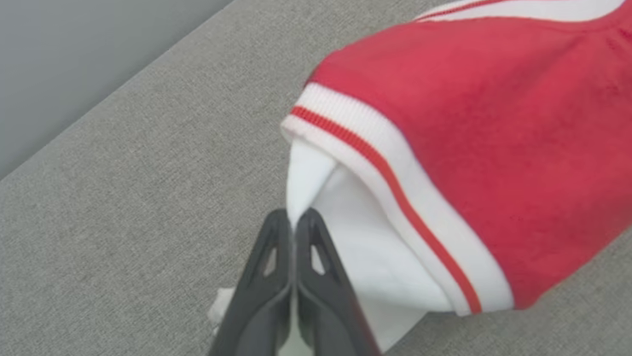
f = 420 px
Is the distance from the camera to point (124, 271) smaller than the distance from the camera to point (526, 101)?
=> no
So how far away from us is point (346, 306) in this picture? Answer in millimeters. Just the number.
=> 75
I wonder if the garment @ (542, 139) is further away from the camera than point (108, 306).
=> no
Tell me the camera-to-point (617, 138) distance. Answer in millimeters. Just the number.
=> 166
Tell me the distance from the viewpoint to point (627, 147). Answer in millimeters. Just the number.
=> 167
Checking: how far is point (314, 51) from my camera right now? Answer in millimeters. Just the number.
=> 273
